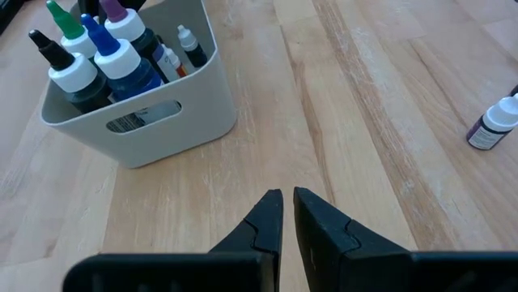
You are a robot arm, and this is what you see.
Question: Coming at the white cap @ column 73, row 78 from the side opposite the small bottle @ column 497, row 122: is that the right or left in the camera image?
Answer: left

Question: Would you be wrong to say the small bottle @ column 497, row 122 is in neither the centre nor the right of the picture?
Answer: yes

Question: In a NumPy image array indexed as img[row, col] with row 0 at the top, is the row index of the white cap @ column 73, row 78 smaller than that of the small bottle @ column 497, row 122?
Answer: yes

